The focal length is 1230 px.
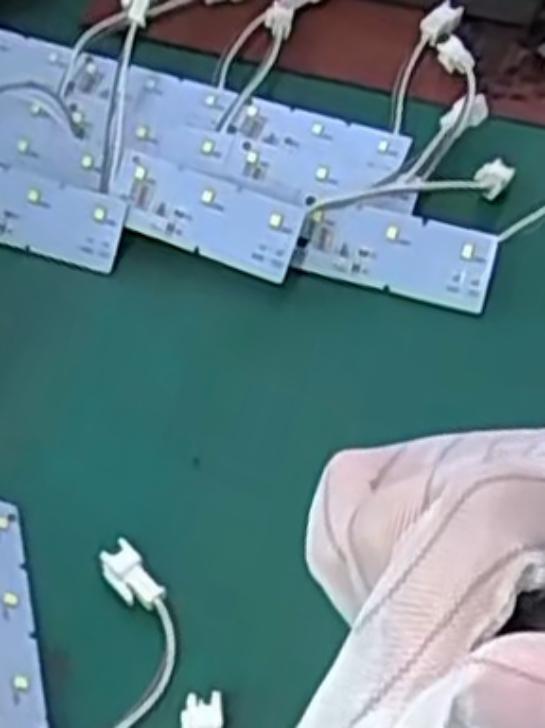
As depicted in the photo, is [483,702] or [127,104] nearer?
[483,702]

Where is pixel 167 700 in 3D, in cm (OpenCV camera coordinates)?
(-2.6, 8.3, 30.6)

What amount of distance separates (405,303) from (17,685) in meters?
0.163

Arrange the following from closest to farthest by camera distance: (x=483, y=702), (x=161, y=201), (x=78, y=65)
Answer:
(x=483, y=702) → (x=161, y=201) → (x=78, y=65)

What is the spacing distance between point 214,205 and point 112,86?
0.072 m

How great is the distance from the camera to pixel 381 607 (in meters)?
0.214

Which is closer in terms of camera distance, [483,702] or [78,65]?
[483,702]

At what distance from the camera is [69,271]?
0.399 metres

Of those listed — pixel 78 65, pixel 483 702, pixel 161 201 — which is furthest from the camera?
pixel 78 65

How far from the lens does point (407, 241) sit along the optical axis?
0.379 m

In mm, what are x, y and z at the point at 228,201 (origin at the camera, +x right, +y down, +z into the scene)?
(-14, -51, 383)

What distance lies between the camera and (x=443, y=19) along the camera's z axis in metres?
0.453

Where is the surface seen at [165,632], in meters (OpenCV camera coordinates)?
(-0.027, 0.069, 0.318)

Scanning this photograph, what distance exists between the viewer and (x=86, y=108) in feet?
1.380

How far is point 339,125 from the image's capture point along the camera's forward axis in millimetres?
413

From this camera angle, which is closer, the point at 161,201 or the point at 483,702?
the point at 483,702

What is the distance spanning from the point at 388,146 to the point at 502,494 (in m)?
0.217

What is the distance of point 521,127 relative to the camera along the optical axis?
1.381ft

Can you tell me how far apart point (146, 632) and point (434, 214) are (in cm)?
15.3

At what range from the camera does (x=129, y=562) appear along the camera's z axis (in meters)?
0.324

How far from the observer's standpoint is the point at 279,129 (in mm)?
415

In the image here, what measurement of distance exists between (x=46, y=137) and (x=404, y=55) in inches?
5.19
